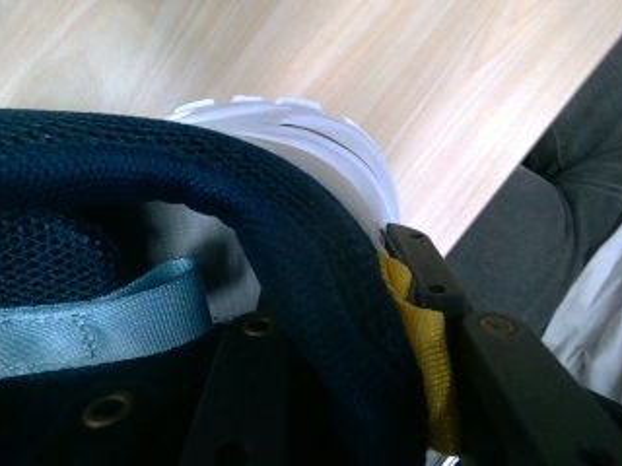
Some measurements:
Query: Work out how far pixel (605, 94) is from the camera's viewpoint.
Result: Roughly 16.3 in.
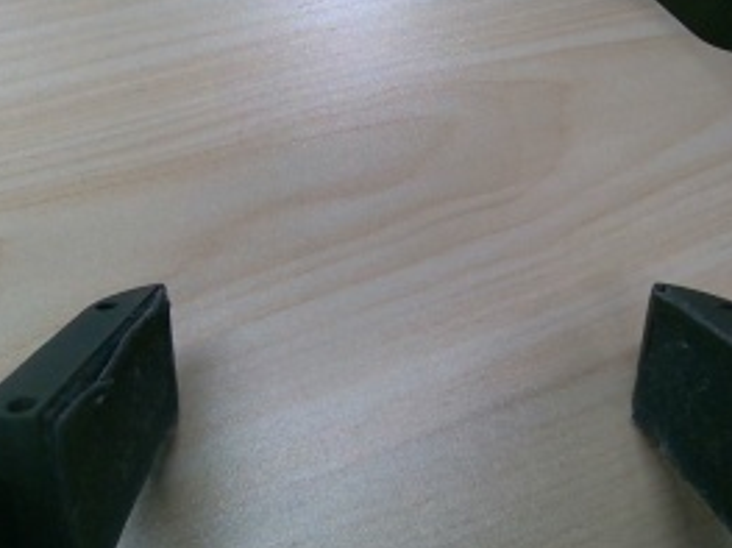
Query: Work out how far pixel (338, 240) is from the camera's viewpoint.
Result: Roughly 4.7 in.
